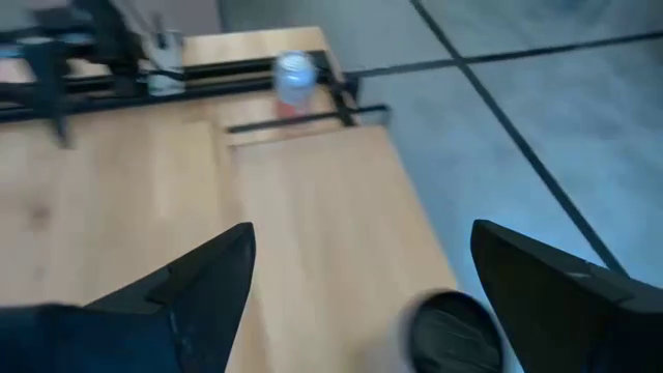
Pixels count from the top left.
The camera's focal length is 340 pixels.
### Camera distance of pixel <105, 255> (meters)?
0.47

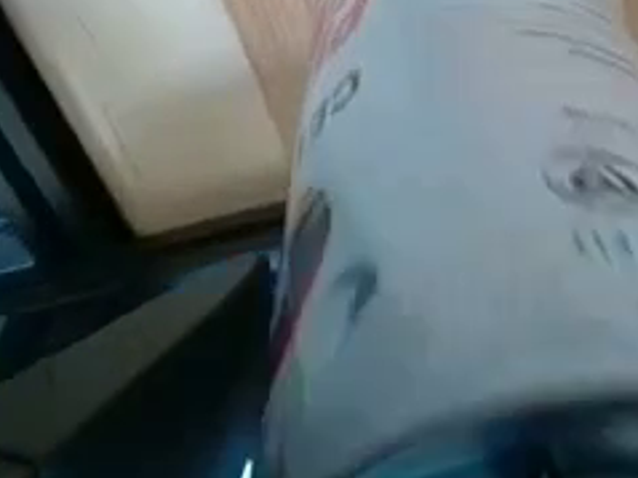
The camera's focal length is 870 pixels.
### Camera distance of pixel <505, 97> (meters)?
0.09

